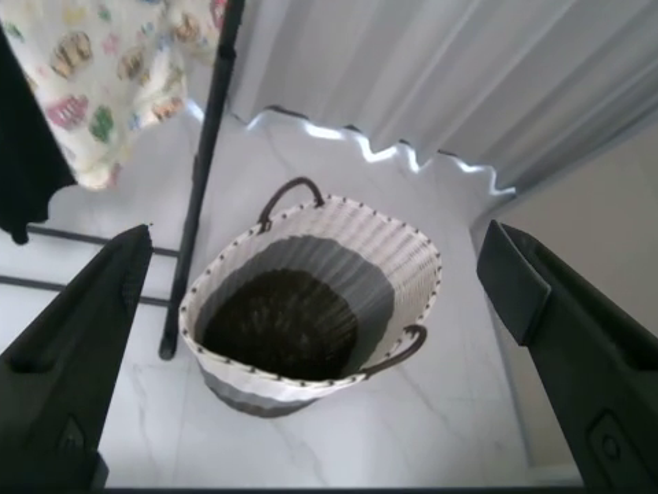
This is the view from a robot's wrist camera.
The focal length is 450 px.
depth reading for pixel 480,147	6 feet
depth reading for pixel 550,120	5 feet
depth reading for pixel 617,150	4 feet
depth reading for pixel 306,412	4 feet
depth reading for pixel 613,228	4 feet
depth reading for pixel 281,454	3 feet
